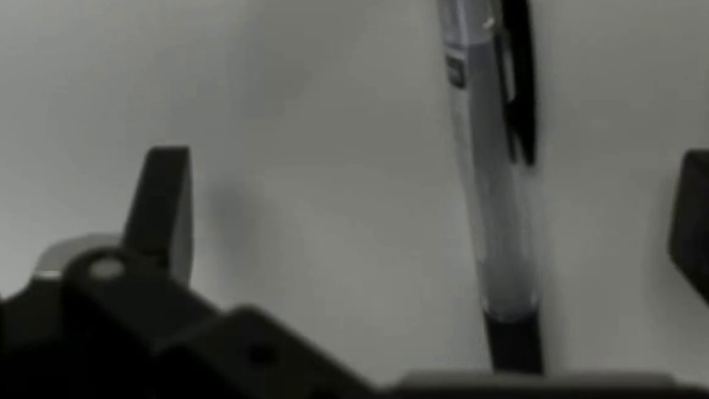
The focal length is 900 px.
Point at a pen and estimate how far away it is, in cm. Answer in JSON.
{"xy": [480, 37], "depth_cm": 16.7}
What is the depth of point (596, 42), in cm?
16.8
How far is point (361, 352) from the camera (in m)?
0.206
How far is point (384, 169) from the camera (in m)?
0.183
